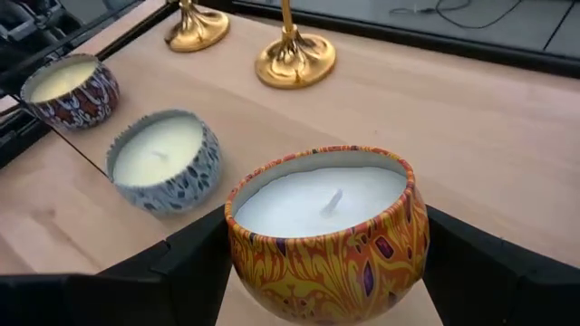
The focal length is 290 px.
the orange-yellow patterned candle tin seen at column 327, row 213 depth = 89 millimetres
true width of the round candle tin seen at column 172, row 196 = 57 millimetres
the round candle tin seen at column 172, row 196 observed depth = 155 millimetres
